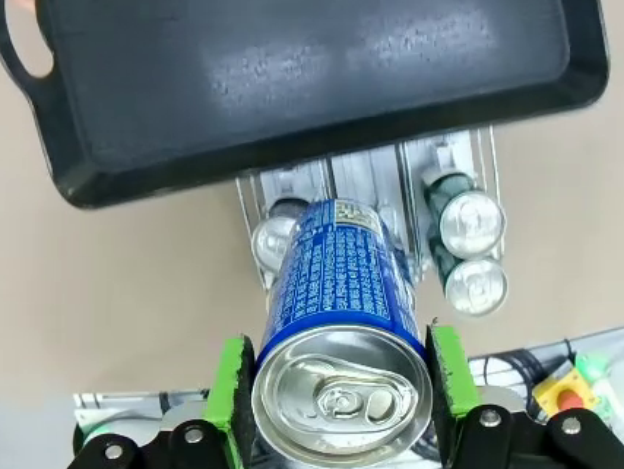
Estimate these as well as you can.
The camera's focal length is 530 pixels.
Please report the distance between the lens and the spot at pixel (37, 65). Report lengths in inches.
20.4 in
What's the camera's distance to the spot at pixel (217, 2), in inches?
12.9 in
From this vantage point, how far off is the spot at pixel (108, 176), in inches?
14.6 in
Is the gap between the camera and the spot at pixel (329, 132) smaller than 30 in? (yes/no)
yes
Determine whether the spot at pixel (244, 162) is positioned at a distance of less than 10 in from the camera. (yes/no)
no
